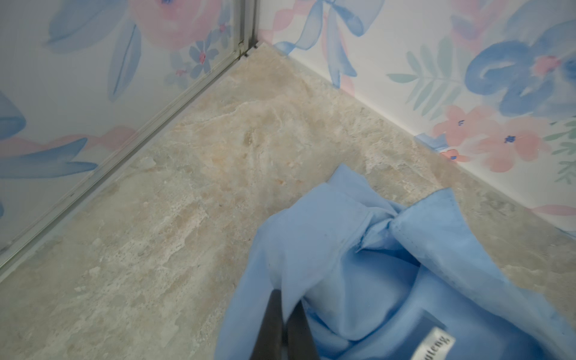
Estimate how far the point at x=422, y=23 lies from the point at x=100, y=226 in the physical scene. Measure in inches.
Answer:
17.1in or so.
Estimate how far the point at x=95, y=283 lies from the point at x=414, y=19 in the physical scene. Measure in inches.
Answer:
17.8in or so.
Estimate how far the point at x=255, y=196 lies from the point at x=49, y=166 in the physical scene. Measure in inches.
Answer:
8.6in or so.
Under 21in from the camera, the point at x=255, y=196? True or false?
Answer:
True
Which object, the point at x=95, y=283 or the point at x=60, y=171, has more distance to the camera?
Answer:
The point at x=60, y=171 is the more distant one.
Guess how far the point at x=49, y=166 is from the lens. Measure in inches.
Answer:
It's roughly 8.4in from the lens.
